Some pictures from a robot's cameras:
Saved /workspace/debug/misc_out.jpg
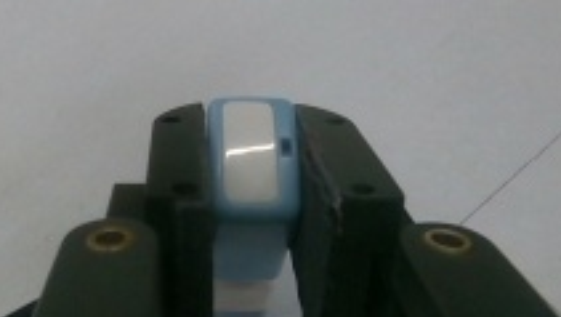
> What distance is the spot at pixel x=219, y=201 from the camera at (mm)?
approx. 100 millimeters
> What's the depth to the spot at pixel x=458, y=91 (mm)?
approx. 169 millimeters
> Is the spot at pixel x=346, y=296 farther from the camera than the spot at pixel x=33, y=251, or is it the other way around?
the spot at pixel x=33, y=251
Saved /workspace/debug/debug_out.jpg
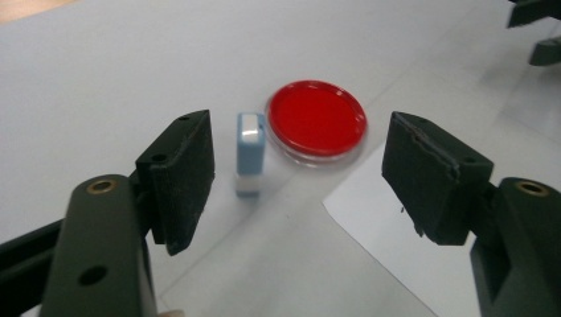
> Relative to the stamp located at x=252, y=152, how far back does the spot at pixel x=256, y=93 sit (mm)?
approx. 97 millimeters
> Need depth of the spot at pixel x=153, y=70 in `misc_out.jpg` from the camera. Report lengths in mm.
approx. 172 millimeters
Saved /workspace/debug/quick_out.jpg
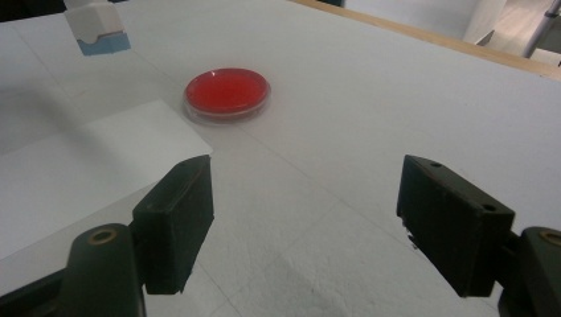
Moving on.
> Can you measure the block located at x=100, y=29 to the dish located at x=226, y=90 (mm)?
approx. 126 millimeters
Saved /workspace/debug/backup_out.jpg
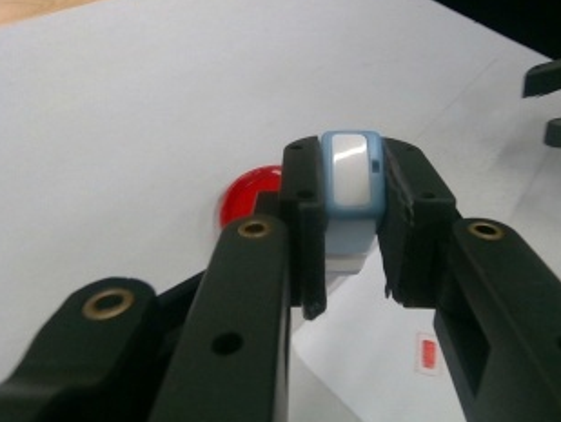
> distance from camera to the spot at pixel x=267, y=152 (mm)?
approx. 277 millimeters
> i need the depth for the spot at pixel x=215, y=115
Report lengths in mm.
approx. 293 millimeters
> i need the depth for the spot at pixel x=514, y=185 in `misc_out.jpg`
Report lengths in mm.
approx. 153 millimeters
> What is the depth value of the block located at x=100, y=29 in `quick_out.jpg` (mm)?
approx. 144 millimeters
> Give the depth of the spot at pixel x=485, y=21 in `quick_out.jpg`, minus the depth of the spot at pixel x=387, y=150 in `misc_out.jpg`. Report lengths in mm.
1422 millimeters
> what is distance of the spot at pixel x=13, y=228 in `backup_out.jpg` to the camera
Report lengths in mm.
approx. 219 millimeters
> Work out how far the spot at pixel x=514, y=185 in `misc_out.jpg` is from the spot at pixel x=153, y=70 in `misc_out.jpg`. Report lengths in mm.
approx. 104 millimeters
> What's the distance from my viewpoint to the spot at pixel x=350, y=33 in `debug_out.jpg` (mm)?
approx. 318 millimeters
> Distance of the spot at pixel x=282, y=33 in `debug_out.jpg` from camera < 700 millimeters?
yes
